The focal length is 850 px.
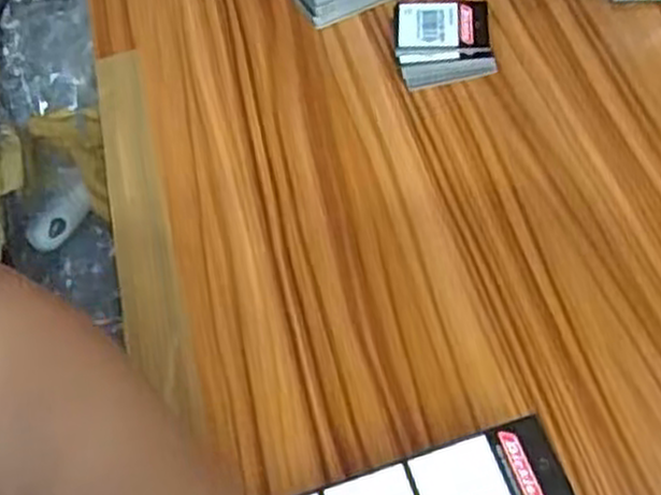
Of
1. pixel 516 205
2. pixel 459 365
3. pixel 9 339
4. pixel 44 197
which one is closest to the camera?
pixel 9 339

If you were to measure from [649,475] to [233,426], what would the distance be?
173mm

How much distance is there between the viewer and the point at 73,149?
0.53m

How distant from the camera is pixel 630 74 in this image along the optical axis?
1.546ft

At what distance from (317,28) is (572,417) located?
0.877ft

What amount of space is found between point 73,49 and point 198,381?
0.30m

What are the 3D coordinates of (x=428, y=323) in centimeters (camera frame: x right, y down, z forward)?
(4.5, 3.5, 39.1)

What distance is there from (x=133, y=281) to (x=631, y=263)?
23.9cm

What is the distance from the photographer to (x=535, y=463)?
0.31 meters

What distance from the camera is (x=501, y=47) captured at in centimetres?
47.5

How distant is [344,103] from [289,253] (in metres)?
0.10

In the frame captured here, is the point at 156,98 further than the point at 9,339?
Yes

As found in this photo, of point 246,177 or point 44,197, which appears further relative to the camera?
point 44,197

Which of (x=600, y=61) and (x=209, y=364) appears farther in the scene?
(x=600, y=61)

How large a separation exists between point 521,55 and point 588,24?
0.05 m

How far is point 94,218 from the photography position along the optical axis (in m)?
0.58

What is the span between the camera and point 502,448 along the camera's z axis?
31.9 cm

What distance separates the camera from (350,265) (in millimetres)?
411

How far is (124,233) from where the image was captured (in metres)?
0.44

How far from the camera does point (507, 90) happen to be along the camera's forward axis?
1.533 ft

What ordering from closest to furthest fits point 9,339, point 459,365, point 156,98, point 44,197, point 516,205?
point 9,339
point 459,365
point 516,205
point 156,98
point 44,197

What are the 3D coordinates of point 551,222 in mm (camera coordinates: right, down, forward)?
(109, -13, 416)

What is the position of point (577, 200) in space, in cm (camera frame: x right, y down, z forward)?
(12.4, -2.4, 42.2)
